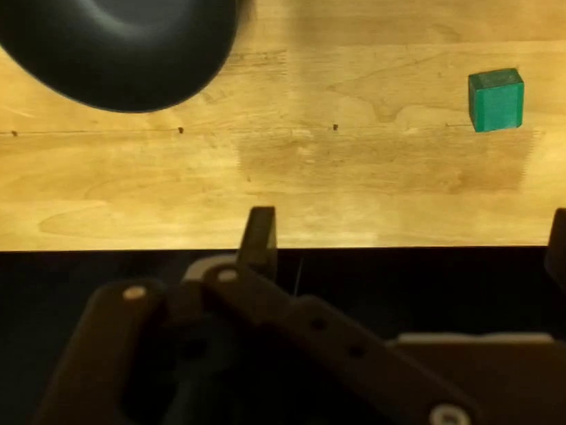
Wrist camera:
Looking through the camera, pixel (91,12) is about 401 mm away.
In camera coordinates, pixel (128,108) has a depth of 388 mm.
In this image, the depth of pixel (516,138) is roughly 427 mm.
